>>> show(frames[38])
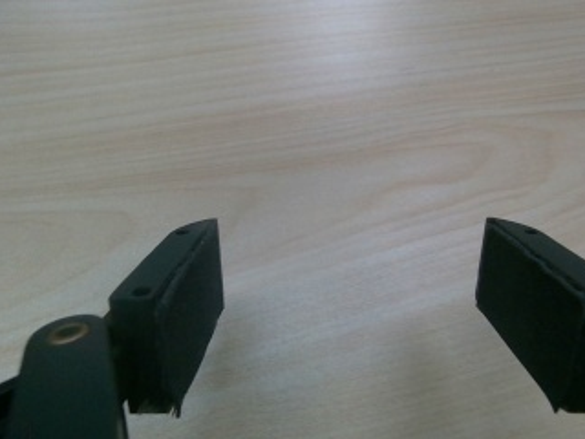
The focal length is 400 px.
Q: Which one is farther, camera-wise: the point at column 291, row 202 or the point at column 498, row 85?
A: point at column 498, row 85
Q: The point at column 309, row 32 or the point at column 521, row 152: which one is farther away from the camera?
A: point at column 309, row 32
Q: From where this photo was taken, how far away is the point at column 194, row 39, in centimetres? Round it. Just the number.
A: 18
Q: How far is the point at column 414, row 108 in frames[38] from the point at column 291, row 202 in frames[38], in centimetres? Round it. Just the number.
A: 7
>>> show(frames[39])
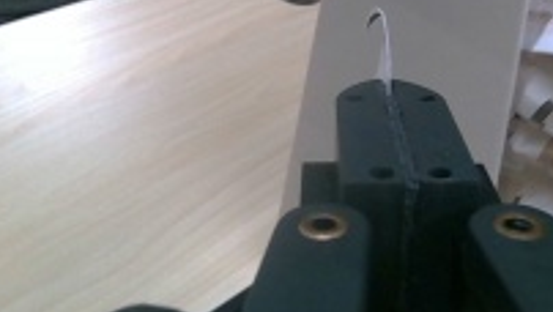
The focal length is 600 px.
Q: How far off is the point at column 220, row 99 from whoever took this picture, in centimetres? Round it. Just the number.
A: 44
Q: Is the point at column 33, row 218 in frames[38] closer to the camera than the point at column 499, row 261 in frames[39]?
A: no
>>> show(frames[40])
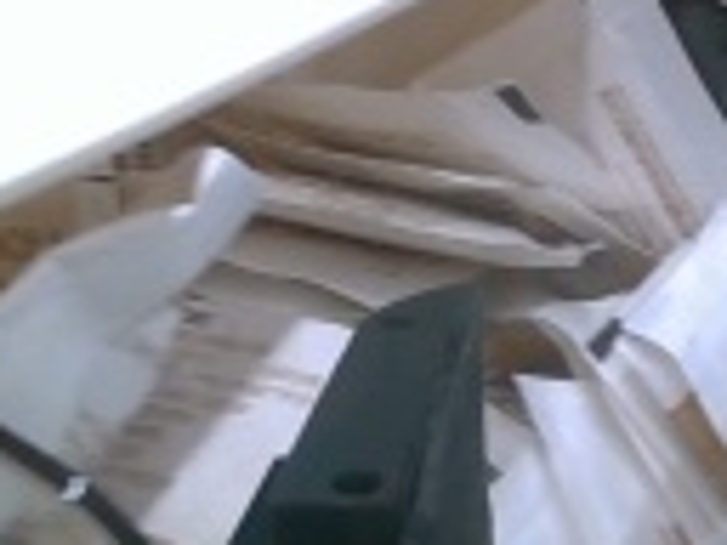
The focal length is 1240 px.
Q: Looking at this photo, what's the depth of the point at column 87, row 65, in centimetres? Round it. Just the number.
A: 14
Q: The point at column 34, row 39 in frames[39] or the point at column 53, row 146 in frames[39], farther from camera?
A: point at column 34, row 39 in frames[39]
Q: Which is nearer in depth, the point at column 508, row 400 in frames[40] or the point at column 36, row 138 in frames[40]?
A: point at column 36, row 138 in frames[40]
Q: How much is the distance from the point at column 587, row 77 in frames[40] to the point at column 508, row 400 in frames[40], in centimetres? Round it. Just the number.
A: 6
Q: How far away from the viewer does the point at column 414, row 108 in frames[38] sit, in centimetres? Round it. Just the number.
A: 17
